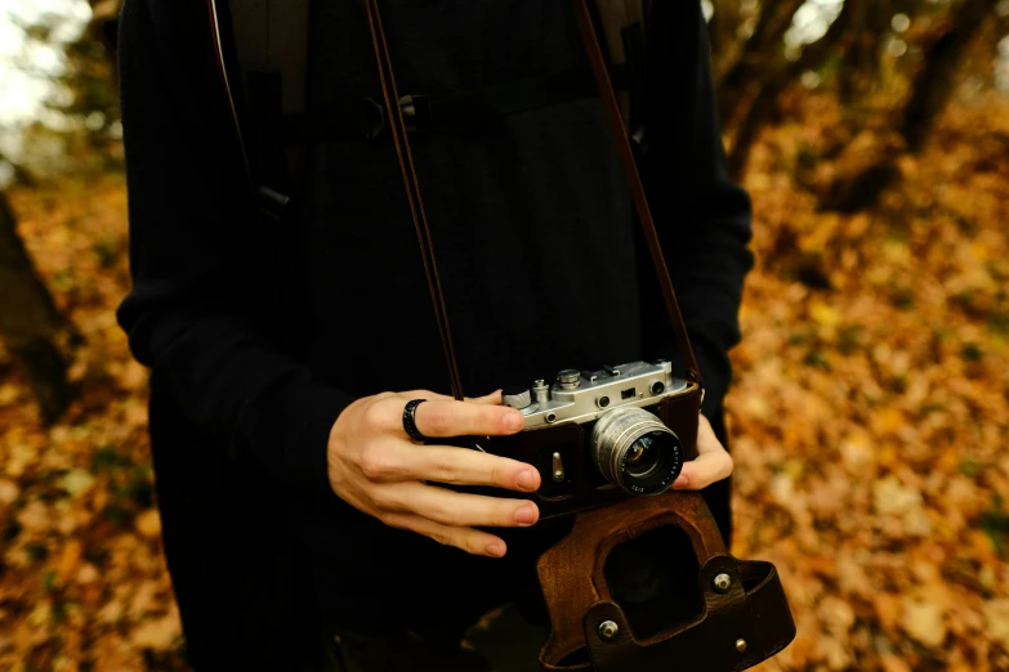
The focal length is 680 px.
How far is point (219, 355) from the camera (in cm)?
44.9
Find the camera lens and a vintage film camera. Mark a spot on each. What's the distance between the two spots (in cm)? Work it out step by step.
Camera lens: at (637, 451), depth ≈ 38.4 cm
Vintage film camera: at (602, 435), depth ≈ 39.4 cm
Difference across the image ≈ 2.0 cm
Depth difference = 39.4 - 38.4 = 1.0 cm
Total distance = sqrt(difference across the image^2 + depth difference^2) = sqrt(2.0^2 + 1.0^2) = 2.2 cm
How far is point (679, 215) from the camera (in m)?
0.575
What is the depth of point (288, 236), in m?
0.473
